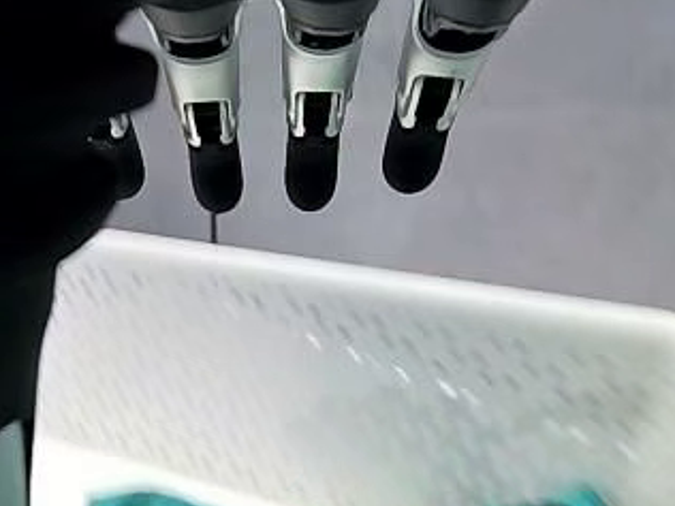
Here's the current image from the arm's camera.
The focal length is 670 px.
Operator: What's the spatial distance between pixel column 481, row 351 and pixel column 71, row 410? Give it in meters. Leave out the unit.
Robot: 0.256
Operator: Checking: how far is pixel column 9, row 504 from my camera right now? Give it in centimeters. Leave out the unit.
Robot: 6.6
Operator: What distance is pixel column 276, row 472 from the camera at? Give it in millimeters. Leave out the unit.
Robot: 369
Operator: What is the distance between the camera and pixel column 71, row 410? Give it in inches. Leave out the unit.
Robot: 15.9
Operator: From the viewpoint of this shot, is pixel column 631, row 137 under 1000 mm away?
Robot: yep
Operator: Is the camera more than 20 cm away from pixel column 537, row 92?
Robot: yep
